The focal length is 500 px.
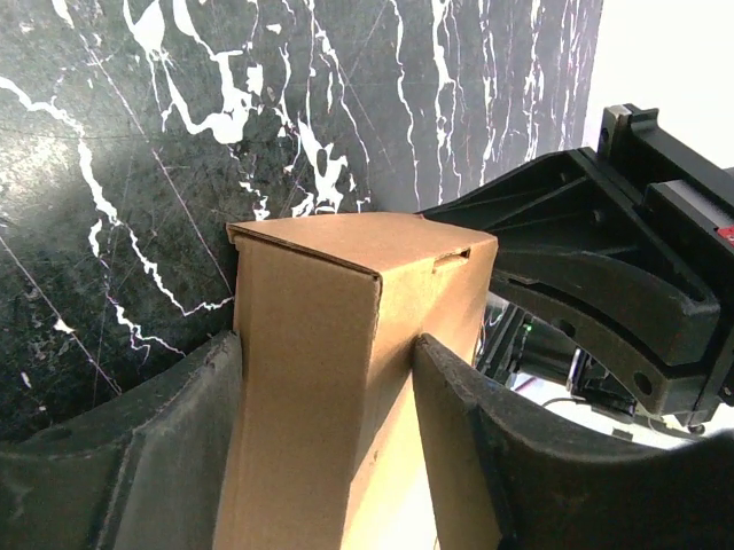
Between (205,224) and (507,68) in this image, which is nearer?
(205,224)

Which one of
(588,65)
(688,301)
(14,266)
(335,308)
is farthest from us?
(588,65)

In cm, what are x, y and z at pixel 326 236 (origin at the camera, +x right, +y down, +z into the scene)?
(-1.2, -1.1, 14.1)

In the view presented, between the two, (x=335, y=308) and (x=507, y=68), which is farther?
(x=507, y=68)

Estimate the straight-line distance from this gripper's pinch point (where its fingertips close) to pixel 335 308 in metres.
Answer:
0.031

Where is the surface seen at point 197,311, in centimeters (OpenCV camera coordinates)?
(-4.7, 1.0, 13.4)

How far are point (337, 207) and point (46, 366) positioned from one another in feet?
0.363

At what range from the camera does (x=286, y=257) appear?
126mm

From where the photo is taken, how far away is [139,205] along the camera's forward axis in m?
0.110

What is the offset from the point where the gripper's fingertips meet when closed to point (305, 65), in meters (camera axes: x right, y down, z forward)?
(-0.006, -0.082, 0.000)

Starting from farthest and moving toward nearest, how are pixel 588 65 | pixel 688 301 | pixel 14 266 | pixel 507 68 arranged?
pixel 588 65 → pixel 507 68 → pixel 688 301 → pixel 14 266

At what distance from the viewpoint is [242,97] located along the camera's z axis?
0.130 meters

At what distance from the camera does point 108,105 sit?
0.098 meters

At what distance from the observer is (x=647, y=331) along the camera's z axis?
15.6cm

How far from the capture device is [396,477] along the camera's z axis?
0.523ft

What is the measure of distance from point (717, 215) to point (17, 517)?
177 mm

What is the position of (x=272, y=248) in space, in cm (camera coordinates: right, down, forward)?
(-2.5, -0.7, 12.8)

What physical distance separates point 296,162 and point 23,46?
3.27 inches

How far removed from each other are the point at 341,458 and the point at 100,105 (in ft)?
0.325

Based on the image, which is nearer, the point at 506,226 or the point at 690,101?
the point at 506,226

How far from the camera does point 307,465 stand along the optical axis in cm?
13.1

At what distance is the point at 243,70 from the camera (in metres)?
0.128

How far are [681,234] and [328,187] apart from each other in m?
0.111

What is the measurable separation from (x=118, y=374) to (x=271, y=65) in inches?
3.59

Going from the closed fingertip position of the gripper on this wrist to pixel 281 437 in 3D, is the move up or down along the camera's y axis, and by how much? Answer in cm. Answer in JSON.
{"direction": "down", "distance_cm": 2.5}

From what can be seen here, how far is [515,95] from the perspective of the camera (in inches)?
13.49

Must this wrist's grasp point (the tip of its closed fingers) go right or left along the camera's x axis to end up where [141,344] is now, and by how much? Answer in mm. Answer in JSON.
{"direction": "left", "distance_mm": 44}
